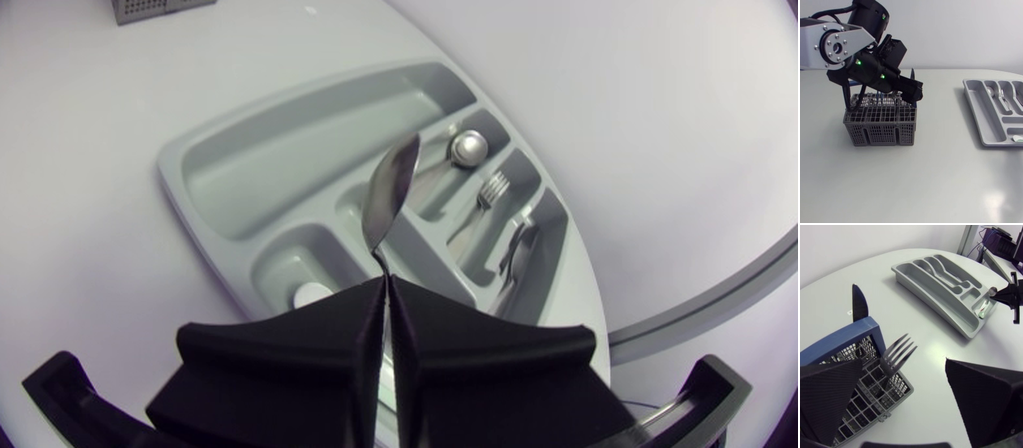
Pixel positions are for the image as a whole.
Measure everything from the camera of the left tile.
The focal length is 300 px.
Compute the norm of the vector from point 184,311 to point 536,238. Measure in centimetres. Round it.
39 cm
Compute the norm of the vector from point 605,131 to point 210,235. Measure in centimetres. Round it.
63 cm
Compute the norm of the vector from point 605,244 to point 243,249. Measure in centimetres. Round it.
71 cm
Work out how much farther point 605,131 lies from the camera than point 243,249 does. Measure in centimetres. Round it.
32 cm
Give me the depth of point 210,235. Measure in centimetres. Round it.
14 cm
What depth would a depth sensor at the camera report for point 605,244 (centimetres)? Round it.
57 cm
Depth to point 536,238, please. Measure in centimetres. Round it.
37 cm
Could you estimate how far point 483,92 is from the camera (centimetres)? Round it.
56 cm
